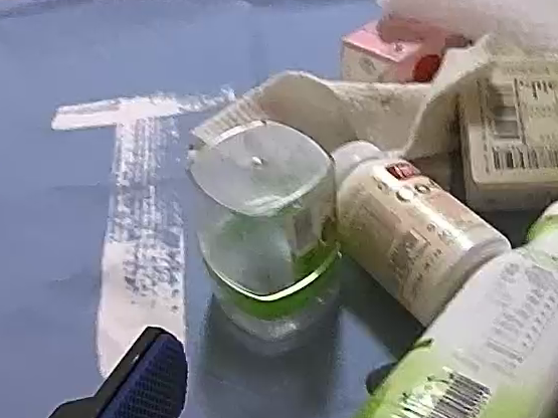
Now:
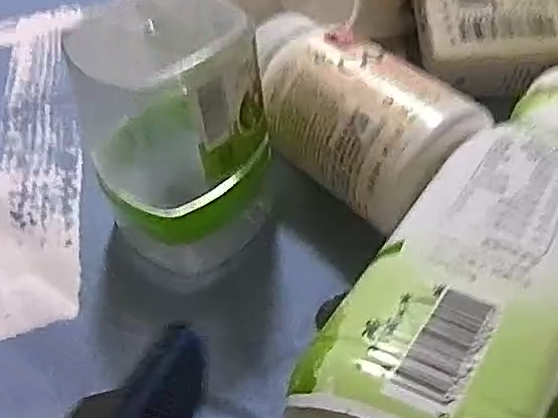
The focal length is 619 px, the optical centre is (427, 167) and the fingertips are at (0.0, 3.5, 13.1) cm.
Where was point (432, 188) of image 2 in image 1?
[458, 297]
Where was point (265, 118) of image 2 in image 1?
[339, 230]
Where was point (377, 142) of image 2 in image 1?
[421, 257]
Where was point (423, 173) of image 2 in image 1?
[453, 284]
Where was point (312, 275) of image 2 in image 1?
[366, 349]
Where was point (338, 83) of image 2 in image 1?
[395, 208]
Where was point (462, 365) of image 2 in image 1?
out of view
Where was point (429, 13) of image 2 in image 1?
[471, 143]
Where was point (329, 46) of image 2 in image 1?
[390, 176]
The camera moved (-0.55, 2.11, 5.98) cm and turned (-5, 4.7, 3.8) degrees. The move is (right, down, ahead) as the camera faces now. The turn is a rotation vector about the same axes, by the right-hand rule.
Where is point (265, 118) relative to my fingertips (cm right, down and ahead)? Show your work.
Match in image 1: (339, 230)
Lens distortion: small
With the camera's turn undone = (339, 230) rotated by (5, -4.7, -3.8) degrees = (290, 184)
Parallax in y = 184 - 118 = 66 px
Pixels from centre = 184 - 167 = 17 px
Depth = (focal length * move down - pixels from centre * move ahead) / parallax = (619 * 2.11 - 17 * 5.98) / 66 = (1306.09 - 101.66) / 66 = 1204.43 / 66 = 18.2 cm
Right of the camera = (x - centre x) * depth / focal length = (265 - 427) * 18.2 / 619 = -4.8 cm
Down from the camera = (y - centre y) * depth / focal length = (118 - 167) * 18.2 / 619 = -1.4 cm
From the fingertips = (right, down, depth) - fingertips = (-4.8, -1.4, 18.2) - (0.0, 3.5, 13.1) = (-4.8, -4.9, 5.1) cm
Between the fingers? no
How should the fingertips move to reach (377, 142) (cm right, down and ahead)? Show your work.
Match in image 1: (421, 257)
Lens distortion: small
With the camera's turn undone = (421, 257) rotated by (5, -4.7, -3.8) degrees = (375, 205)
Parallax in y = 205 - 142 = 63 px
Pixels from centre = 205 - 167 = 38 px
Depth = (focal length * move down - pixels from centre * move ahead) / parallax = (619 * 2.11 - 38 * 5.98) / 63 = (1306.09 - 227.24) / 63 = 1078.85 / 63 = 17.1 cm
Right of the camera = (x - centre x) * depth / focal length = (377 - 427) * 17.1 / 619 = -1.4 cm
Down from the camera = (y - centre y) * depth / focal length = (142 - 167) * 17.1 / 619 = -0.7 cm
From the fingertips = (right, down, depth) - fingertips = (-1.4, -0.7, 17.1) - (0.0, 3.5, 13.1) = (-1.4, -4.2, 4.0) cm
Between the fingers? no
